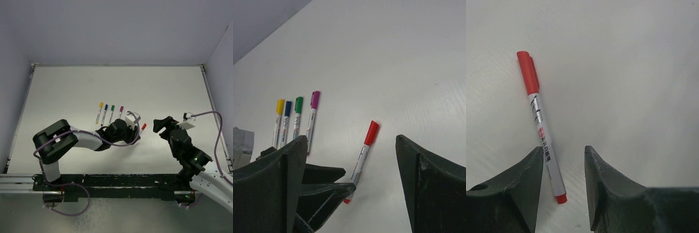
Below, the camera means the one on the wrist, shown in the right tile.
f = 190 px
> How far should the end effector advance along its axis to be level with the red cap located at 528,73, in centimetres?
6.5
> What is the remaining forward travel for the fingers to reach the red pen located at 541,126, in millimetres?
28
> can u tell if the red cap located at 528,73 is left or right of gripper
left
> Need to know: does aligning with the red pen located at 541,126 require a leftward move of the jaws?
Yes
